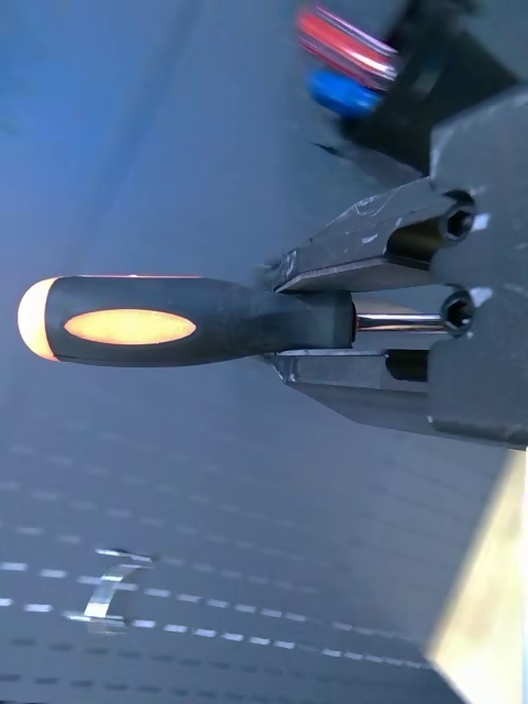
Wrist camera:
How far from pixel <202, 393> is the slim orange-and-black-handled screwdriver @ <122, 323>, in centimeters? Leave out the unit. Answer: 19.0
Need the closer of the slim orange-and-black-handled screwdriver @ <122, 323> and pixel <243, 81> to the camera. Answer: slim orange-and-black-handled screwdriver @ <122, 323>
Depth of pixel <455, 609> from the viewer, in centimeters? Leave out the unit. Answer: 40.6
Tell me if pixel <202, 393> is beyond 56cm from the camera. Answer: No
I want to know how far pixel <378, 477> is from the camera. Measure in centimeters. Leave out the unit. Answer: 36.2
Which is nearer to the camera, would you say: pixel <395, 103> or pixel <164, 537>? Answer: pixel <395, 103>
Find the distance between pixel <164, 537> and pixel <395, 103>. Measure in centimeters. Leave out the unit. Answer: 30.8
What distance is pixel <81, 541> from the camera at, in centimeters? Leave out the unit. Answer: 28.7
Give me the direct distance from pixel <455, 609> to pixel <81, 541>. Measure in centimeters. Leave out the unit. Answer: 34.4
